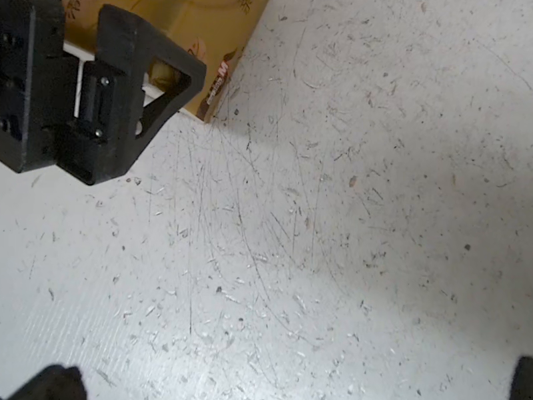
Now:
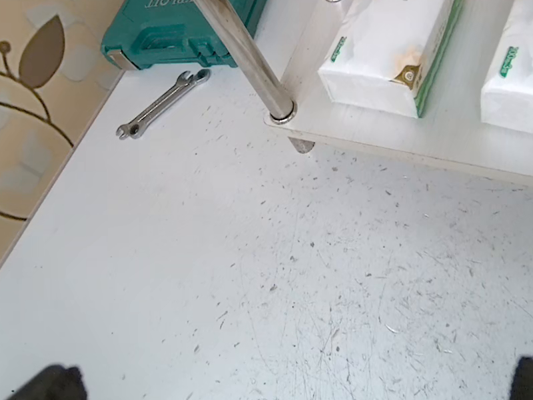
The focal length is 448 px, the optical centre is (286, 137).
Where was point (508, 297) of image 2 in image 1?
[470, 35]
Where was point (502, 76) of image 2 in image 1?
out of view
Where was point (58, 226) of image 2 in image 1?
out of view
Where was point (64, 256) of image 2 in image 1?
out of view
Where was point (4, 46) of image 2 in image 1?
out of view
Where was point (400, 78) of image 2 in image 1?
out of view
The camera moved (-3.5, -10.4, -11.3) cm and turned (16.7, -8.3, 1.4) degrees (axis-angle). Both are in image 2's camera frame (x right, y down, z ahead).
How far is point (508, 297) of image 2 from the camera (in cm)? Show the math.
Match in image 1: (470, 35)
Lens distortion: small, but non-square pixels can throw off triangulation
Depth by eye: about 36.2 cm
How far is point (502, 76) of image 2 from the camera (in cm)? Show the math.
Match in image 1: out of view, so can't triangulate
Depth by eye: about 32.3 cm
